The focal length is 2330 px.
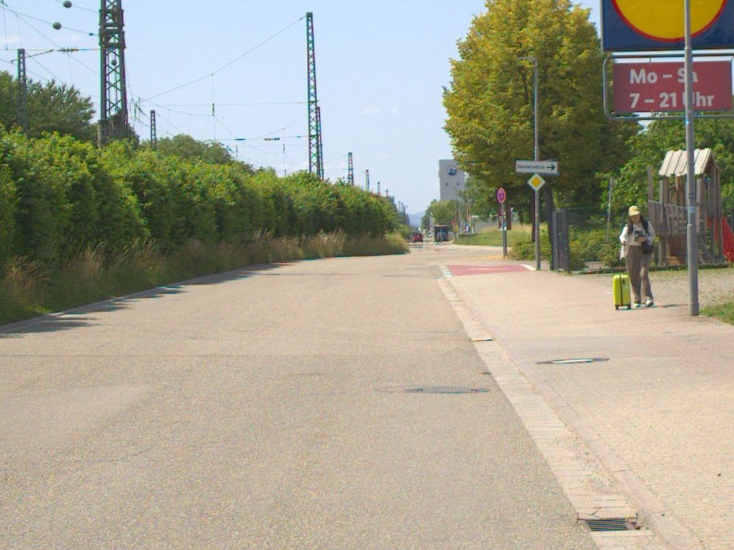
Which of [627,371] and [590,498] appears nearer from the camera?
[590,498]

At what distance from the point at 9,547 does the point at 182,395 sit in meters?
10.3

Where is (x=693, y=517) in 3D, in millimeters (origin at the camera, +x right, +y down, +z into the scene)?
(1743, 1282, 12399)

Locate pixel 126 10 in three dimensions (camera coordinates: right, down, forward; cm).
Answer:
(-780, -853, 7542)

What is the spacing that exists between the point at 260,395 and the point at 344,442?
4.83 meters

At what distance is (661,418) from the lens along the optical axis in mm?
18394

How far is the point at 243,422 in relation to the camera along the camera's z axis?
62.1 ft

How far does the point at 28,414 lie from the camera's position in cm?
1999

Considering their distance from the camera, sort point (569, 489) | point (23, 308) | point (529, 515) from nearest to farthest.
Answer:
point (529, 515) < point (569, 489) < point (23, 308)

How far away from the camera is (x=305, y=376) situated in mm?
24964

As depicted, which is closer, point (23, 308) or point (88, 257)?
point (23, 308)

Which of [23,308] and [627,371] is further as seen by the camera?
[23,308]

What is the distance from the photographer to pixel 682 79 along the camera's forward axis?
33.1m

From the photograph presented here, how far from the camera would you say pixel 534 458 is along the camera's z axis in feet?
52.5

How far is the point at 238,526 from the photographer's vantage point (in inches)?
489

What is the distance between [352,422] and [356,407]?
1.63m

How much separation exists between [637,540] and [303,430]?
6573 millimetres

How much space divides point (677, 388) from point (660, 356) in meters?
4.89

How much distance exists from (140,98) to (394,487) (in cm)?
6158

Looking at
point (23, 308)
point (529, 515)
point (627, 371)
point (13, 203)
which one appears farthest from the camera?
point (13, 203)

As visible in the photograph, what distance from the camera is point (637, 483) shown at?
14095 millimetres

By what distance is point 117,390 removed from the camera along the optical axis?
74.7ft

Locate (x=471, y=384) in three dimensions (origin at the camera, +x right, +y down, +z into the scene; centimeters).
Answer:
(105, 110, 2337)
